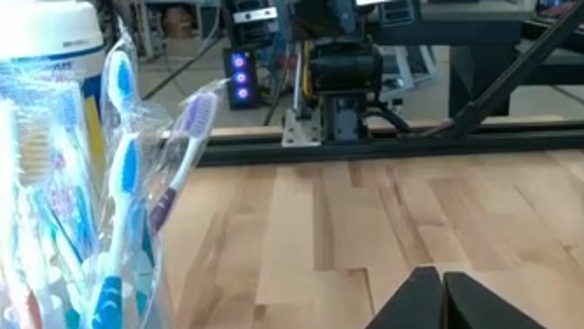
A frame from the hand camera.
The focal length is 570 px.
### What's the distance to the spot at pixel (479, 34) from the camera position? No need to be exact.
Estimated at 112 cm.

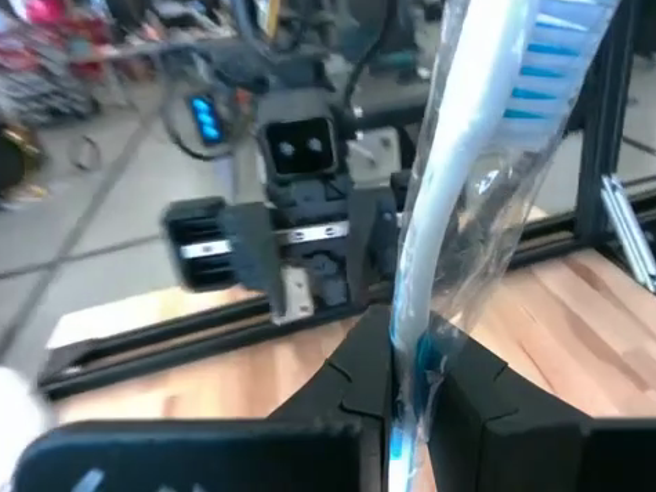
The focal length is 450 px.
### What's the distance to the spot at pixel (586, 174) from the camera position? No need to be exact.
Estimated at 55 cm.

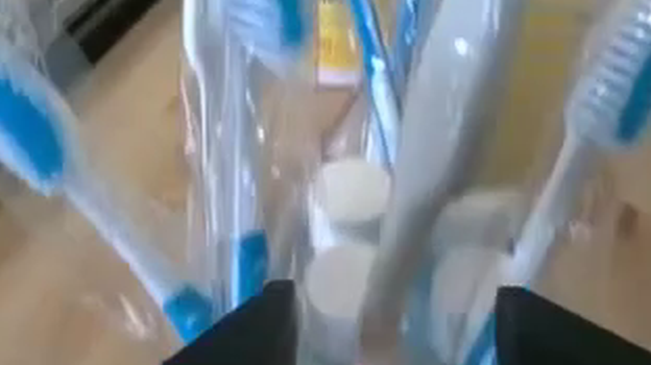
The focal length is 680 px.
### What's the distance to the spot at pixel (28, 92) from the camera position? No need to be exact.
Estimated at 11 cm.

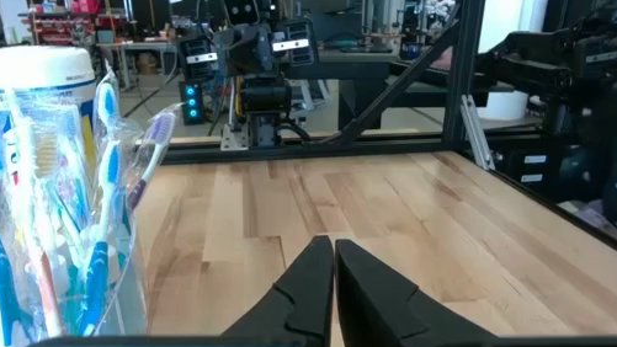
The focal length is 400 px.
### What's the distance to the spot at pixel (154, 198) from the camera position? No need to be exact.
Estimated at 59 cm.

